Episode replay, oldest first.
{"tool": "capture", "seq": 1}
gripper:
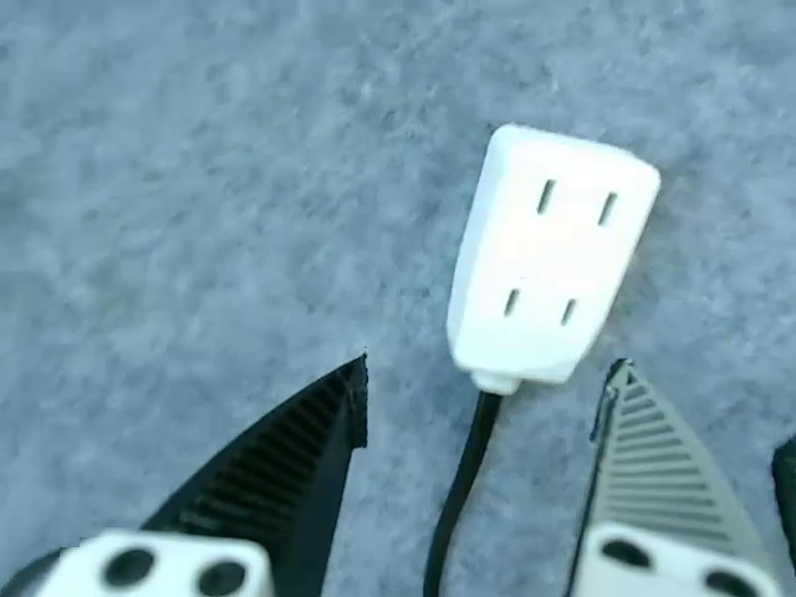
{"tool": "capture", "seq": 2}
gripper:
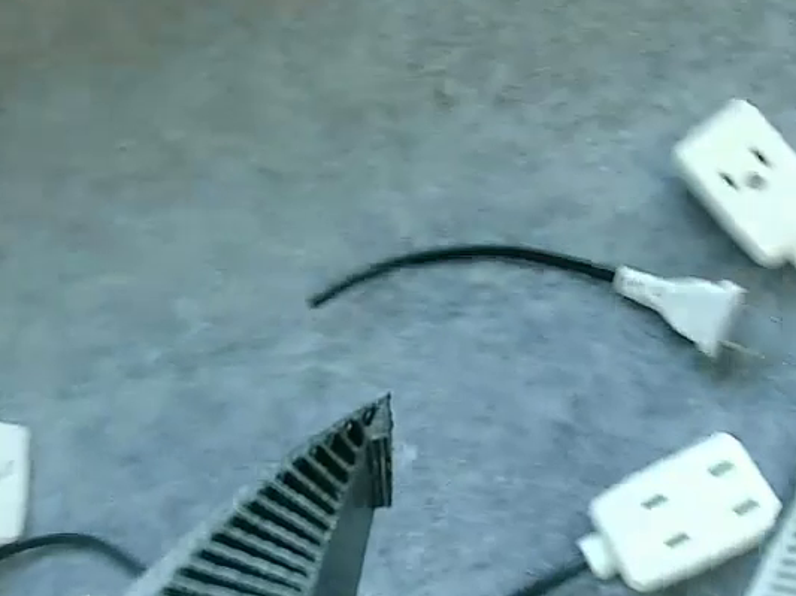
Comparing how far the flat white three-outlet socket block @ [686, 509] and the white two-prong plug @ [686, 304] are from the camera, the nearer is the flat white three-outlet socket block.
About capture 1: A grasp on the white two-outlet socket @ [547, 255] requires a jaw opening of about 3cm.
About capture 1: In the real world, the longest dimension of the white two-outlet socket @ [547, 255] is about 6cm.
